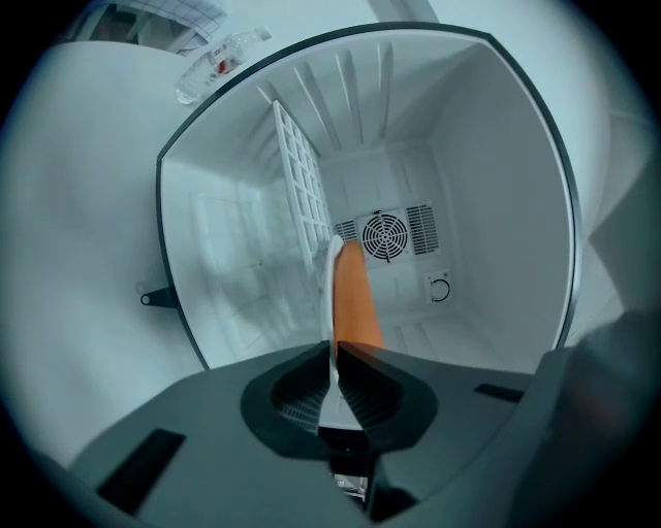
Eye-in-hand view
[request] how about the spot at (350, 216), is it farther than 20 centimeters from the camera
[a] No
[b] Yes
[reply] [b]
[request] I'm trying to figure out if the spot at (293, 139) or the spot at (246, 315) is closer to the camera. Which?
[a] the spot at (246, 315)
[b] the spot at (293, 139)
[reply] [b]
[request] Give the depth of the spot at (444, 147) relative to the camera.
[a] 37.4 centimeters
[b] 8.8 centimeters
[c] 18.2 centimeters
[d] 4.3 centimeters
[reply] [c]
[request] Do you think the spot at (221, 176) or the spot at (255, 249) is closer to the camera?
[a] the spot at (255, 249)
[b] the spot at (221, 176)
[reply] [b]
